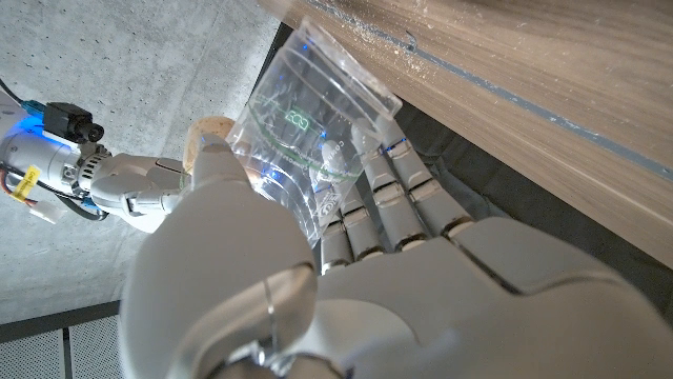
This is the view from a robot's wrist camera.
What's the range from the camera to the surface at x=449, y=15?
The depth is 7.9 in.
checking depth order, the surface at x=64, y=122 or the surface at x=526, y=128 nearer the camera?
The surface at x=64, y=122, by the look of it.
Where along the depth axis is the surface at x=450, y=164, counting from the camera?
I'd say 20.2 in.
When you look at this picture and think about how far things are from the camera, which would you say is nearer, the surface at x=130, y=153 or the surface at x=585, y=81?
the surface at x=585, y=81
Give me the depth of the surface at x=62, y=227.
I'd say 35.6 in.
